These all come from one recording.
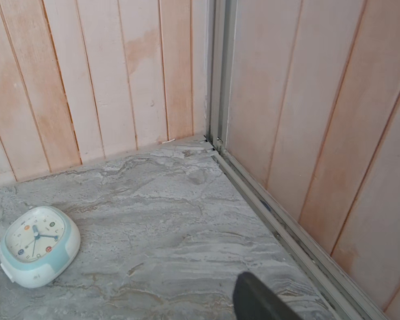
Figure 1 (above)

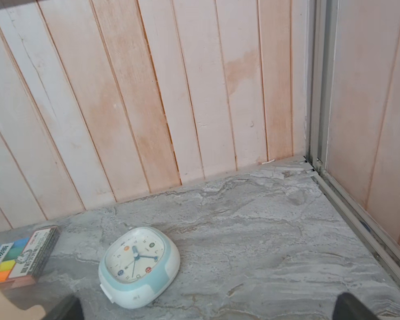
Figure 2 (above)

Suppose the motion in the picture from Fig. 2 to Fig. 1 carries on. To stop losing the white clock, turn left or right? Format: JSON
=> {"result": "left"}
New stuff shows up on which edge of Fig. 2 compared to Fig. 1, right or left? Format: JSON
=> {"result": "left"}
